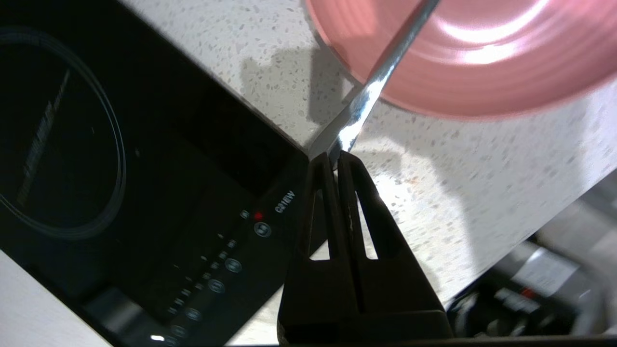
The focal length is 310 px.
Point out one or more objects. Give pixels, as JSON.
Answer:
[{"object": "fork", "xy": [367, 97]}]

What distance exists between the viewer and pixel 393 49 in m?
0.18

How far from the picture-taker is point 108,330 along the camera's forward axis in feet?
1.11

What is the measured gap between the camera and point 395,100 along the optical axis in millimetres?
180

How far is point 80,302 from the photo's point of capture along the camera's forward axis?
343 millimetres

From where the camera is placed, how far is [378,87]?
0.17 m

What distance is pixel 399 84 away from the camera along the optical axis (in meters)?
0.19

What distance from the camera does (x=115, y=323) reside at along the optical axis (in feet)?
1.09
